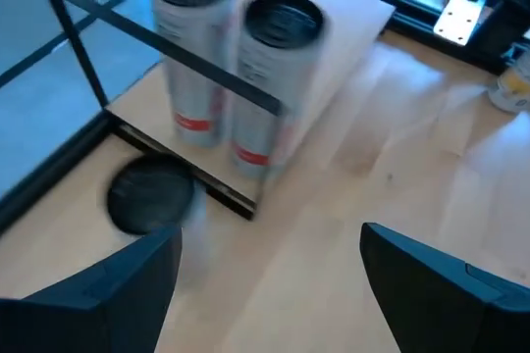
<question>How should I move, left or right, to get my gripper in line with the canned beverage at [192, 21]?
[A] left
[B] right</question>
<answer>[A]</answer>
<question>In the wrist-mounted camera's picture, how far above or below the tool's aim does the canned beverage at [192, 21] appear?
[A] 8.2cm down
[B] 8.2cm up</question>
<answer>[B]</answer>
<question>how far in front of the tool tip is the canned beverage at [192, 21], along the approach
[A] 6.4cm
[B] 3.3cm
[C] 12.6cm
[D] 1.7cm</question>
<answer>[C]</answer>
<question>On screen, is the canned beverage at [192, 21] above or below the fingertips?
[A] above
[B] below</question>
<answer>[A]</answer>
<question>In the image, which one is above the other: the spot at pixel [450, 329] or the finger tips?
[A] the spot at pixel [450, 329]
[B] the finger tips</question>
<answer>[B]</answer>
